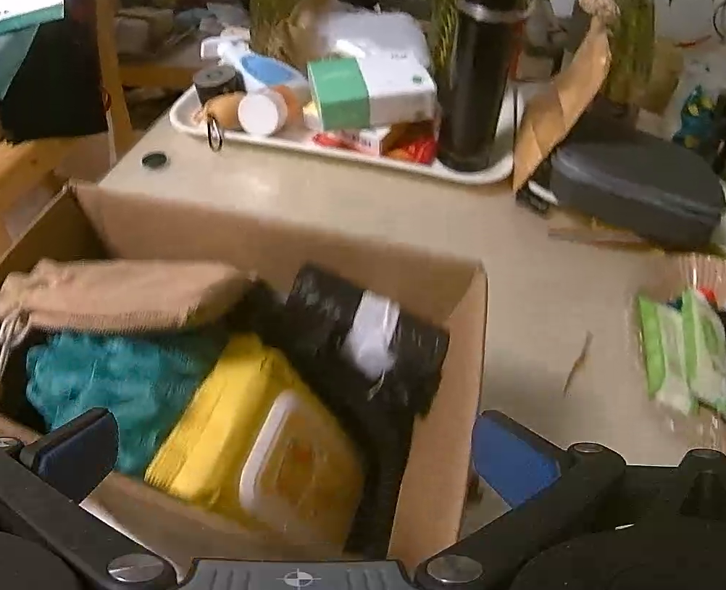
nearer of the green wipes pack located at (675,360) and the point at (115,140)	The green wipes pack located at (675,360)
the point at (143,272) depth (from camera)	271 millimetres
the point at (511,341) camera distance	464 millimetres
the point at (383,145) z distance from camera	607 millimetres
